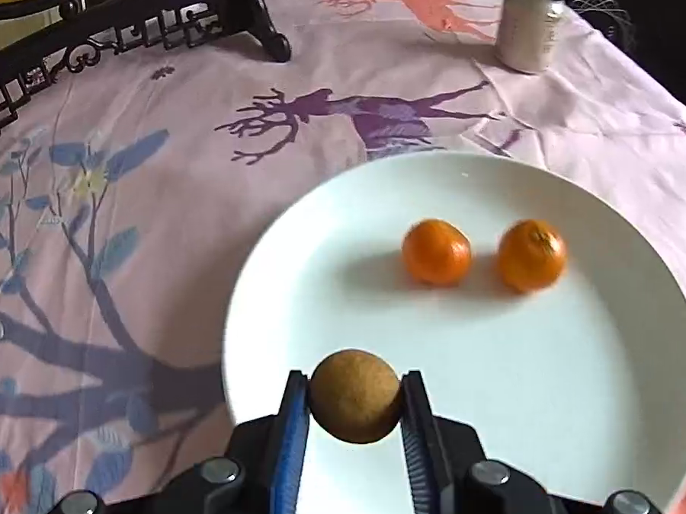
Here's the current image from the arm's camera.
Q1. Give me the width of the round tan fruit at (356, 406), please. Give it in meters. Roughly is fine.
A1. Somewhere near 0.02 meters.

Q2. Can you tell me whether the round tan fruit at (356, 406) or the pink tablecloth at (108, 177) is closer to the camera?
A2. I'd say the round tan fruit.

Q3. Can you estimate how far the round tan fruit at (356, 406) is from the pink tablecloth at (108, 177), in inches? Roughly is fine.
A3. Around 12 inches.

